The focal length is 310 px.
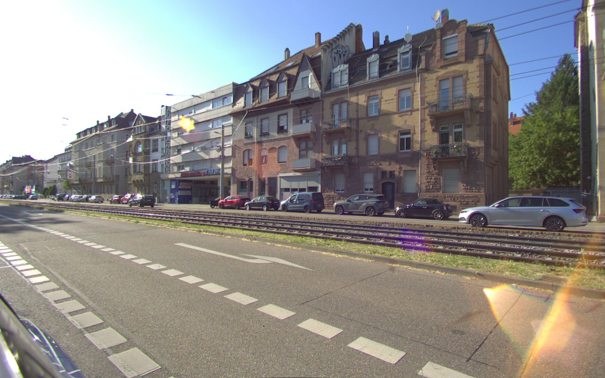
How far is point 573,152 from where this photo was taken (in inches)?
1531

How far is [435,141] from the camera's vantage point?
24.7 metres

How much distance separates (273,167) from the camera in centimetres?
3649

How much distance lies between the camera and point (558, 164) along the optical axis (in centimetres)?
3668

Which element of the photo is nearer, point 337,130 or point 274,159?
point 337,130

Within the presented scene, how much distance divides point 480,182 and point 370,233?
14.6 metres

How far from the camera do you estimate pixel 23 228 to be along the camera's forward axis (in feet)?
45.0

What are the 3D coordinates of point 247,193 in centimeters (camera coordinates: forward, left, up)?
(3943, 630, -67)

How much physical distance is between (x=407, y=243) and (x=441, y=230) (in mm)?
3374

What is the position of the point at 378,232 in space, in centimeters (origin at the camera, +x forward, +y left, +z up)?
(1282, -331, -178)

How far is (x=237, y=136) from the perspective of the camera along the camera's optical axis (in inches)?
1610

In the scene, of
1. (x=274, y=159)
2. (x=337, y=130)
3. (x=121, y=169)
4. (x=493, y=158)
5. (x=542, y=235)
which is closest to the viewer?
(x=542, y=235)

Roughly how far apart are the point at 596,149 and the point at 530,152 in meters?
19.1

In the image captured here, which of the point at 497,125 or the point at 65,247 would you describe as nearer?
the point at 65,247

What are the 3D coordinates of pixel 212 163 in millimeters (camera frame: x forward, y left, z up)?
(44634, 12131, 3451)

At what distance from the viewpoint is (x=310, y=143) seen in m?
33.4

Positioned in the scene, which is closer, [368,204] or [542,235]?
[542,235]

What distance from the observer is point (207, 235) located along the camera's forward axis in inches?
418

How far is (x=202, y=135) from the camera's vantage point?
46.0m

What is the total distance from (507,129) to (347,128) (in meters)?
16.4

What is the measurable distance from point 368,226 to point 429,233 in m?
2.84

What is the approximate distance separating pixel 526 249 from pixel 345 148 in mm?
22289

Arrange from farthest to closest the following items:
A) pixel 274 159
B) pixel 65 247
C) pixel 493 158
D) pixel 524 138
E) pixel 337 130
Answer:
pixel 524 138 > pixel 274 159 > pixel 337 130 > pixel 493 158 > pixel 65 247
